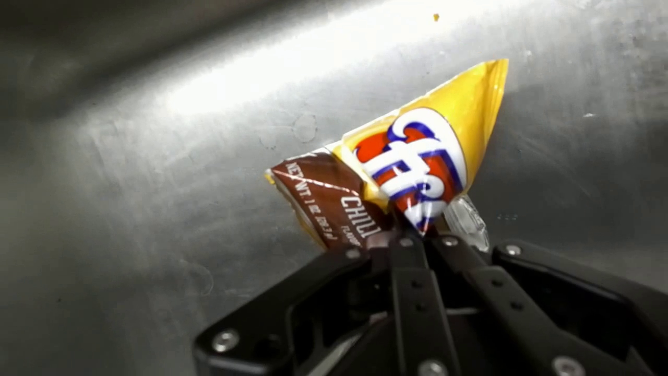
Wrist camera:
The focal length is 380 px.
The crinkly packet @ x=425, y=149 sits 0.137 m from the camera.
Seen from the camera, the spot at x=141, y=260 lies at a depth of 0.262 m.
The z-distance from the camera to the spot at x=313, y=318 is 0.104 m.
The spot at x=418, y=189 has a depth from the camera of 0.137 m.
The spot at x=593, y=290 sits 0.099 m from the camera.
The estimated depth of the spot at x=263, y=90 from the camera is 0.224 m.
